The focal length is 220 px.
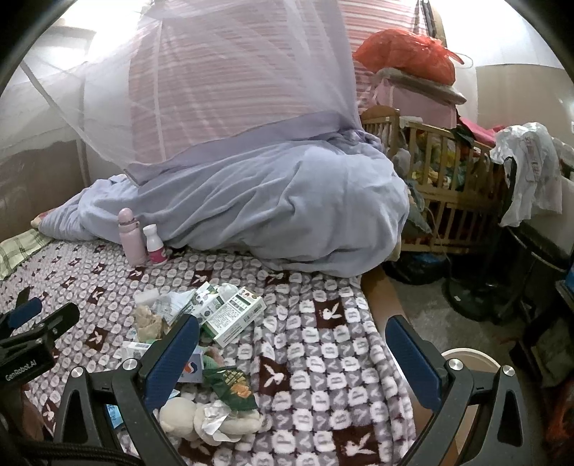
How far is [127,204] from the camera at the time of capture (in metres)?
0.521

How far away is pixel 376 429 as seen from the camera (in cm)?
17.5

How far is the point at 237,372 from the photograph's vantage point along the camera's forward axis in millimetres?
248

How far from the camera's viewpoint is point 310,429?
19.0 cm

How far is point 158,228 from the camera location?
50.7 centimetres

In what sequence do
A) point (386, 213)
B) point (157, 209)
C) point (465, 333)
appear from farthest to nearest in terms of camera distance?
1. point (465, 333)
2. point (157, 209)
3. point (386, 213)

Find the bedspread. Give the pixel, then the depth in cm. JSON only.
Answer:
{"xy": [316, 358], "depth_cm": 27.9}

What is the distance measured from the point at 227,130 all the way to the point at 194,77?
0.183 metres

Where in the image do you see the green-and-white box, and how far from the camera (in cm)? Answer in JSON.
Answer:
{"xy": [233, 315], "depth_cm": 32.8}

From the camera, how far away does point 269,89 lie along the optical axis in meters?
0.435

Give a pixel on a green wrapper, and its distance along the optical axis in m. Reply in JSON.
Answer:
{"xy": [233, 389], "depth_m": 0.216}

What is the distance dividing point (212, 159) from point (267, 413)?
0.590m

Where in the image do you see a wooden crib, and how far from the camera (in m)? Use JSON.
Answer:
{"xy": [441, 200], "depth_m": 0.838}

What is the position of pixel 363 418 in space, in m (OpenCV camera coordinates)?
(0.085, 0.187, 0.191)

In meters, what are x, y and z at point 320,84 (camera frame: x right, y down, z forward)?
(0.078, -0.427, 0.434)

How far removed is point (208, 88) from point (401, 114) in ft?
2.443

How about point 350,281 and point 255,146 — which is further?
point 255,146

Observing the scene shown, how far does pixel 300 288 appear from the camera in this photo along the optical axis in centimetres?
40.5

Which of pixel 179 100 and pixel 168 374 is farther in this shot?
pixel 179 100

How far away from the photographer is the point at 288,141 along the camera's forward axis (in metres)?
0.567

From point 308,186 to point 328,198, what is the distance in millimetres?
40
